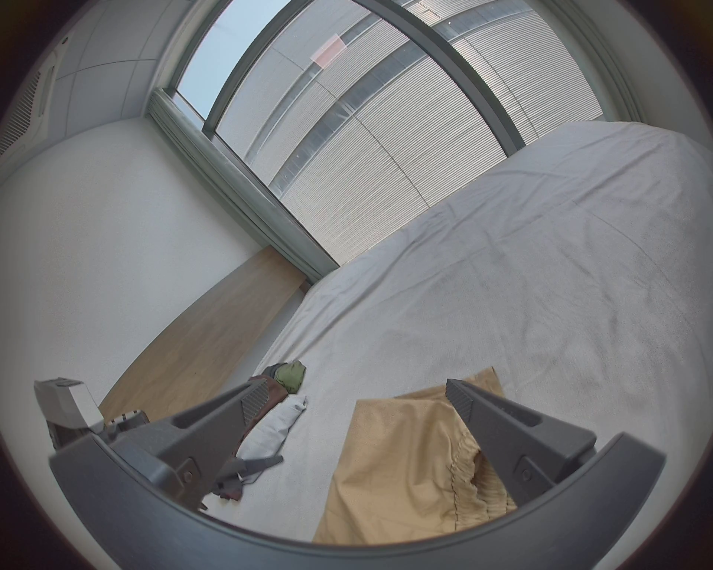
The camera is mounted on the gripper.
Q: What's the length of the vector from the spot at pixel [193, 237] to the spot at pixel [379, 161] in mm?
A: 1264
Q: What's the distance from my viewpoint to the spot at pixel [285, 264] in mm?
A: 1397
Q: depth of the spot at pixel [379, 161]
Give it in mm.
A: 994
